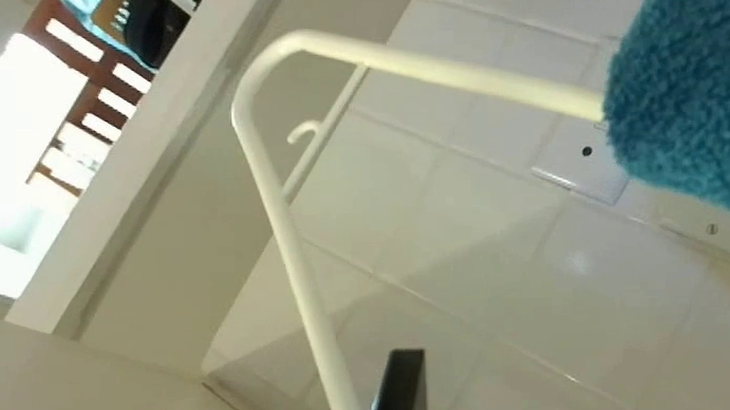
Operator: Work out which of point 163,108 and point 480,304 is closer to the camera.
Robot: point 480,304
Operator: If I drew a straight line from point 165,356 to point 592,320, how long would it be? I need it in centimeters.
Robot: 36.7
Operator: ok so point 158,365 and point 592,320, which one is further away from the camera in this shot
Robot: point 158,365
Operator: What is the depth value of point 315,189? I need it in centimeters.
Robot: 65.4
